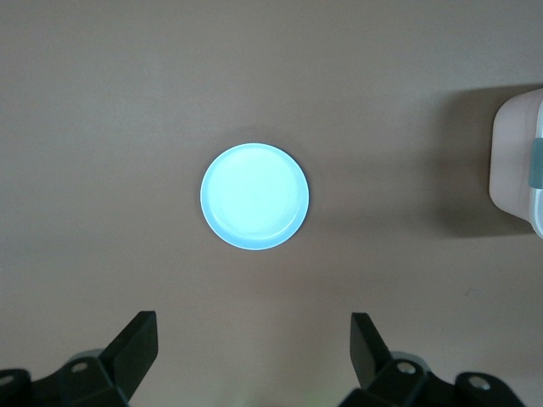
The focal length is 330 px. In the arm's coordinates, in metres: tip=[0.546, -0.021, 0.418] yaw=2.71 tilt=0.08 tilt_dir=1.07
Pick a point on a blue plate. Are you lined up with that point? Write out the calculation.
Blue plate: pixel (255, 197)
Spot straight below the gripper: (269, 201)
Offset right in the image ≈ -0.024 m
Offset up in the image ≈ 0.007 m
Image right, in the arm's axes = (cos(yaw), sin(yaw)) = (cos(2.71), sin(2.71)) = (-0.908, 0.418)
Image up, in the arm's axes = (-sin(yaw), cos(yaw)) = (-0.418, -0.908)
Move = offset right · image right + offset up · image up = -0.024 · (-0.908, 0.418) + 0.007 · (-0.418, -0.908) = (0.019, -0.016) m
Goal = tip + move = (0.546, -0.021) + (0.019, -0.016) = (0.565, -0.037) m
Distance to move = √(0.019² + (-0.016)²) = 0.025 m
Lined up (within 0.02 m)? 0.025 ≥ 0.02, so no
